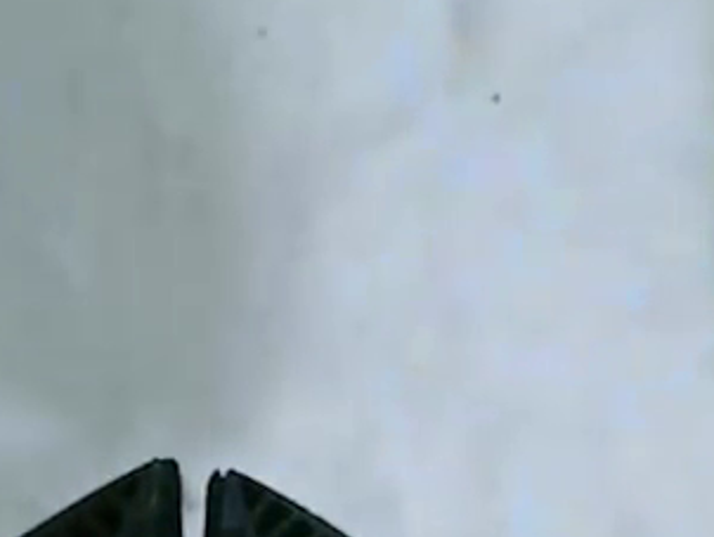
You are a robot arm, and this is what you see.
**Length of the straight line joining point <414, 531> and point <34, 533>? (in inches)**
2.2

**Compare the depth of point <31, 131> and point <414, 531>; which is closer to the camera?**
point <31, 131>

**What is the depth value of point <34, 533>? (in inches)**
4.3

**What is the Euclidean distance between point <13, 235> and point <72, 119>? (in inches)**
0.6

